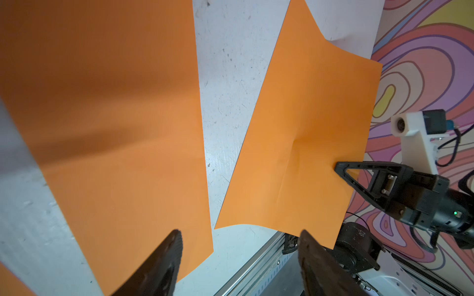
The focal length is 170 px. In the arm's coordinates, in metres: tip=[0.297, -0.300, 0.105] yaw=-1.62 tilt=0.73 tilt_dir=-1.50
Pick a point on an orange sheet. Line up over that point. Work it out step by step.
Orange sheet: pixel (288, 194)
Spot straight below the gripper: (174, 174)
Offset right in the image: about 0.178 m
Offset up in the image: about -0.099 m
Image right, in the arm's axes = (cos(yaw), sin(yaw)) = (cos(-1.62), sin(-1.62)) = (-0.049, -0.999)
Image up, in the arm's axes = (-sin(yaw), cos(yaw)) = (0.999, -0.049)
Move = offset right * image right + offset up * image up = 0.178 * (-0.049, -0.999) + (-0.099) * (0.999, -0.049) = (-0.108, -0.173) m
Target = tip + move = (0.297, -0.300) + (-0.108, -0.173) = (0.189, -0.473) m
Length of the move = sqrt((-0.108)^2 + (-0.173)^2) = 0.204 m
Lined up before moving (within 0.02 m)? 0.204 >= 0.02, so no
